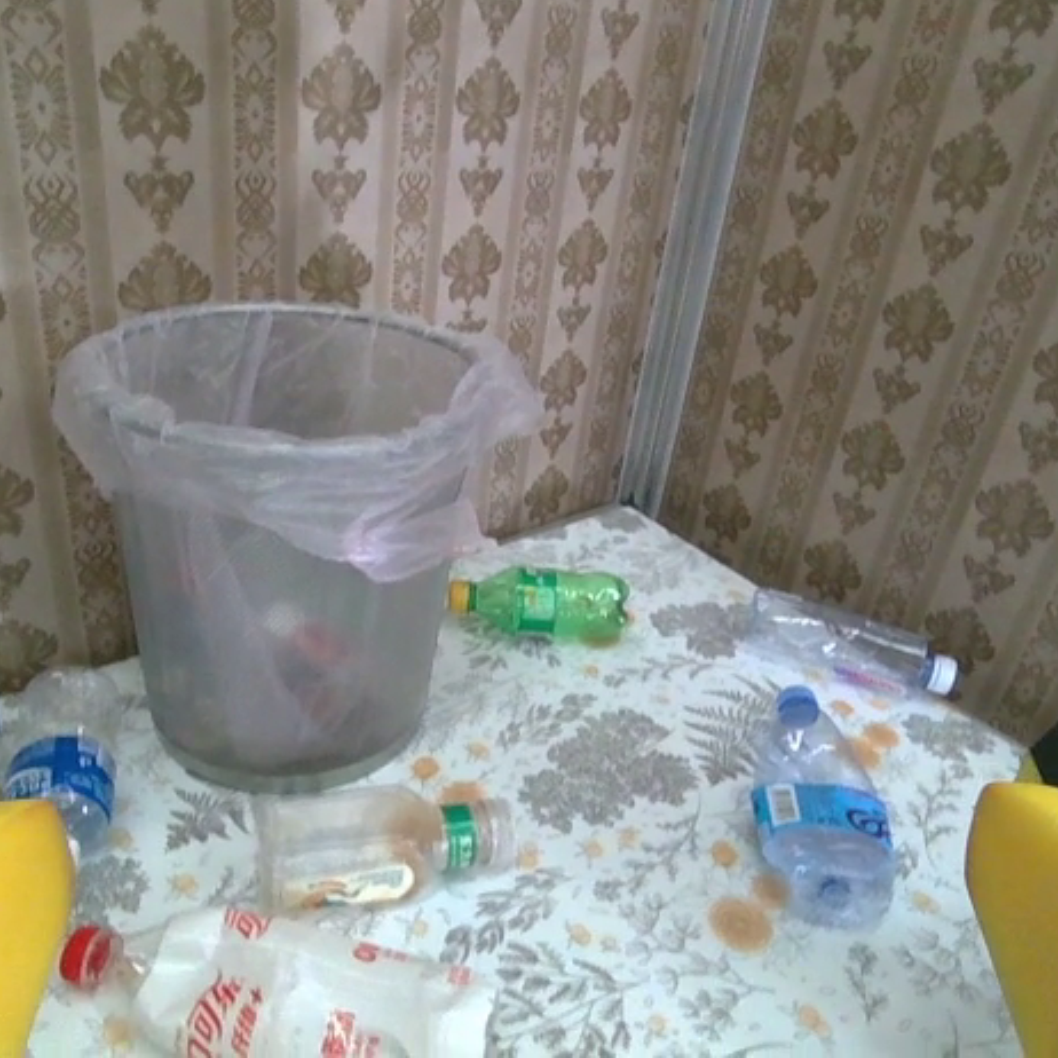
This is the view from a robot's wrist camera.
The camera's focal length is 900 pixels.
Tell me how wide the green-banded bottle @ (x=374, y=843) is. No need to be exact. Tell me briefly. -> I'd estimate 71 millimeters.
If I'm looking through this camera, how far away is the green-banded bottle @ (x=374, y=843)? No need to be exact. Tell me briefly. -> I'd estimate 538 millimeters.
Depth to the bin @ (x=285, y=543), please. No need to be exact. Tell me briefly. -> 505 millimeters.
Report the longest visible dimension of the green-banded bottle @ (x=374, y=843). No need to be exact. Tell me briefly. -> Somewhere around 160 millimeters.
